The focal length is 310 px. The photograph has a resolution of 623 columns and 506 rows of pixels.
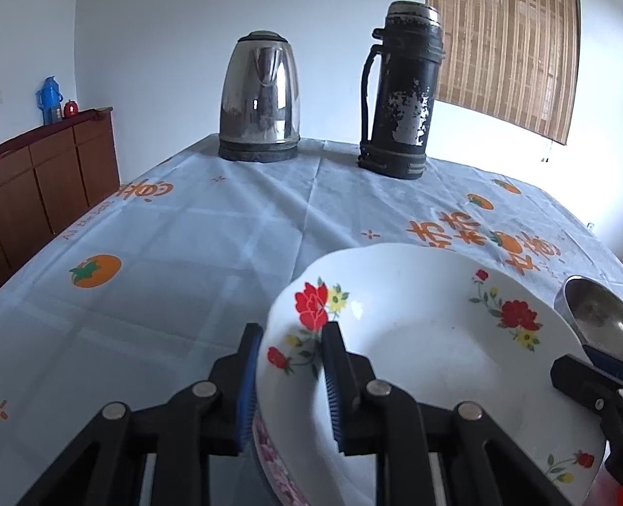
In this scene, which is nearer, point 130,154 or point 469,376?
point 469,376

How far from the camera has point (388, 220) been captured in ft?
1.218

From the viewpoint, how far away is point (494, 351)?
0.151 m

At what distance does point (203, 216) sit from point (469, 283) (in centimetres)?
28.9

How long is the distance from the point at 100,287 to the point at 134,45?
7.311ft

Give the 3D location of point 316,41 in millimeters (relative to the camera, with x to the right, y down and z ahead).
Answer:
(46, -1222, 1441)

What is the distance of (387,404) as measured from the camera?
7.1 centimetres

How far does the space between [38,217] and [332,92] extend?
198.1cm

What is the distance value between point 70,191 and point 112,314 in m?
2.070

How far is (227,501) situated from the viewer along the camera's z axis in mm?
108

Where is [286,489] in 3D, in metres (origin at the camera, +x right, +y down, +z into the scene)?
(-0.006, 0.070, 0.069)

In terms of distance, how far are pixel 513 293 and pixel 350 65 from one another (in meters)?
1.740

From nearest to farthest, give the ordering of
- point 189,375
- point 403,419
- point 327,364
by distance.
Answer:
point 403,419 → point 327,364 → point 189,375

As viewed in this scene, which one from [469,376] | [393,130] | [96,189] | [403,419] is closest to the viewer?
[403,419]

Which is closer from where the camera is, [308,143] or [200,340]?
[200,340]

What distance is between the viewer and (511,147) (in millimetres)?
1585

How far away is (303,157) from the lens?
56.8cm

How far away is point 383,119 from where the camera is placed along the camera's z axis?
487mm

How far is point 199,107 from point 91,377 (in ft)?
6.567

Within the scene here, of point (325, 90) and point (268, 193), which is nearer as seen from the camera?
point (268, 193)

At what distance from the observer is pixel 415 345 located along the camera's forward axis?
0.155m

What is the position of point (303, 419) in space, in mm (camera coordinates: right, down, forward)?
(-2, 59, 95)

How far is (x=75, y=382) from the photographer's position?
140mm
